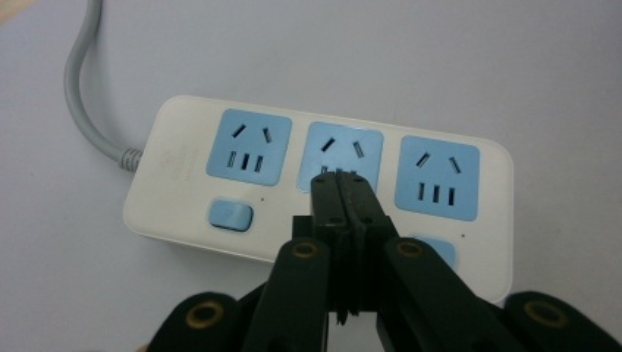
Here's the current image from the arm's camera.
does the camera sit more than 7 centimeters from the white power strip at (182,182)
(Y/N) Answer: Y
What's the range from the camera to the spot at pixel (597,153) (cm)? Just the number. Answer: 16.5
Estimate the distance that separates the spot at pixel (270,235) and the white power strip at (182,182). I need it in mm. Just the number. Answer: 47
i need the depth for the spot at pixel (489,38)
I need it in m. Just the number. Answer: 0.192
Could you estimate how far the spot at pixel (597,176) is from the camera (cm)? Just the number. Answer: 16.1
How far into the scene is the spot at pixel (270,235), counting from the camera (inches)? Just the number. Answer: 5.2
